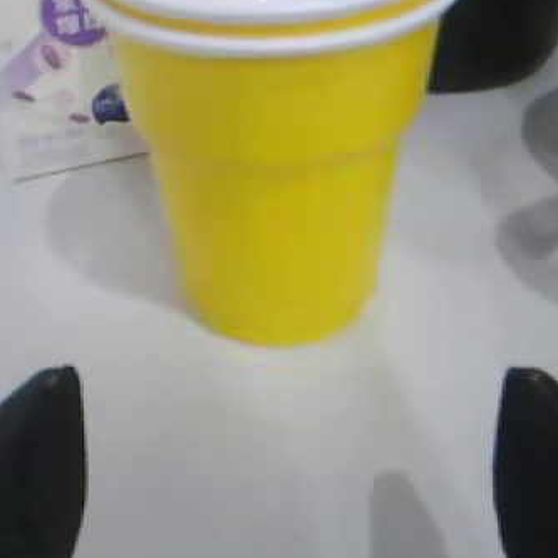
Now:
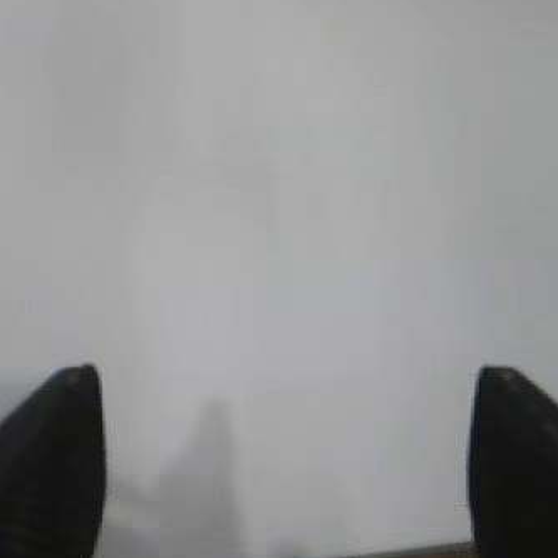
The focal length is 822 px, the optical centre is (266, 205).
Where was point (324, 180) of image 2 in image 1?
out of view
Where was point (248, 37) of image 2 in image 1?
out of view
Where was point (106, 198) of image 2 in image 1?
out of view
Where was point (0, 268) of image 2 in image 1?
out of view
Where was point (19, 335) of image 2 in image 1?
out of view
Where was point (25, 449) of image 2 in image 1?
on the gripper
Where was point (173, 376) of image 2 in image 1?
out of view
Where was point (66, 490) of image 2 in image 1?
on the gripper
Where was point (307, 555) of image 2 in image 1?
out of view
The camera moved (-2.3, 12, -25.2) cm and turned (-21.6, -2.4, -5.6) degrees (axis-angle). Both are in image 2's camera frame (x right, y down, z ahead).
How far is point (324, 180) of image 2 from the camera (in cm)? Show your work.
In image 1: out of view, so can't triangulate
Depth by eye ≈ 34.4 cm
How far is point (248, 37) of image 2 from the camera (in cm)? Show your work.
In image 1: out of view, so can't triangulate
Depth by eye ≈ 38.6 cm
